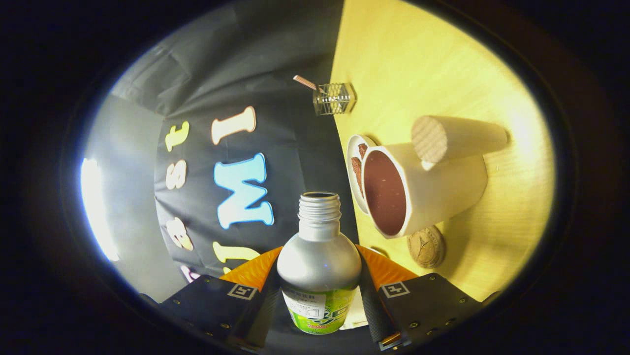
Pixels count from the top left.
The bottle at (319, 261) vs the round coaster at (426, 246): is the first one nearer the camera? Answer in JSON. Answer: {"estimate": true}
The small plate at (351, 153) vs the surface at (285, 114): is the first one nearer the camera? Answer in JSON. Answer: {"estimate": true}
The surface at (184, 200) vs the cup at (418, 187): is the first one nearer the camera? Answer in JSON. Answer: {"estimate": false}
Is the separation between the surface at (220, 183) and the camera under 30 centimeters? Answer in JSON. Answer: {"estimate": false}
